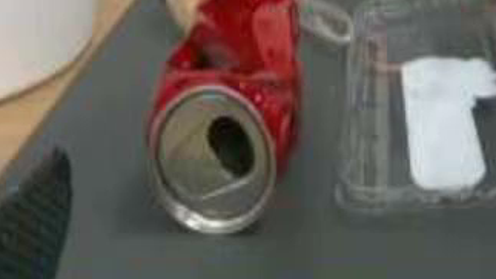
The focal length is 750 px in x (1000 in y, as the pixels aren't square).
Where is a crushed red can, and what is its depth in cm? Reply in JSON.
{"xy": [223, 121], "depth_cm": 31.5}
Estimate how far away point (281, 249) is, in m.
0.313
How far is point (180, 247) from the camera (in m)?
0.315
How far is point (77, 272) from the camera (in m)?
0.302
